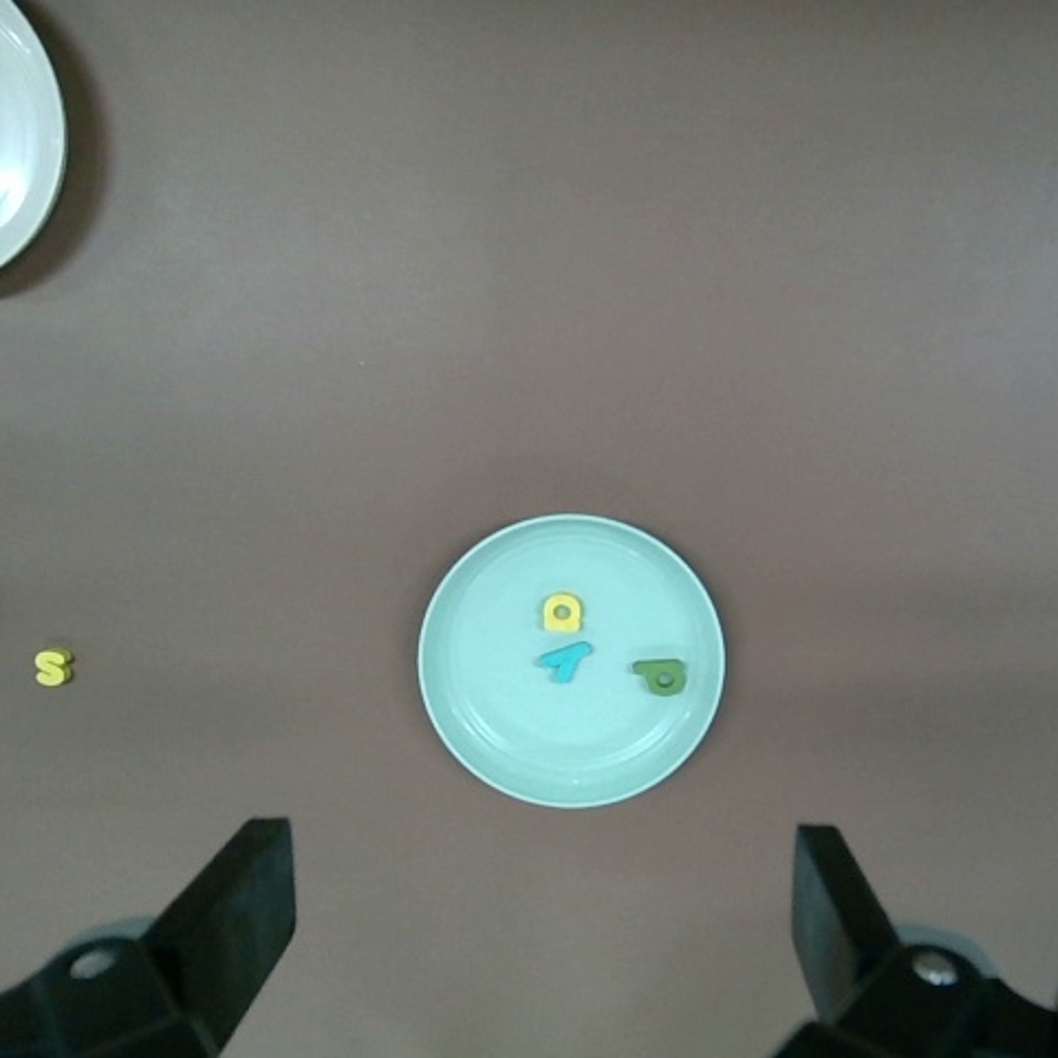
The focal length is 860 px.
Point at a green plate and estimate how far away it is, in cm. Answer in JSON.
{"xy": [474, 739], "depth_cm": 57.6}
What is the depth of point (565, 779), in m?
0.58
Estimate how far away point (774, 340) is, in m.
0.54
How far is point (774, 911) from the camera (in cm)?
60.6
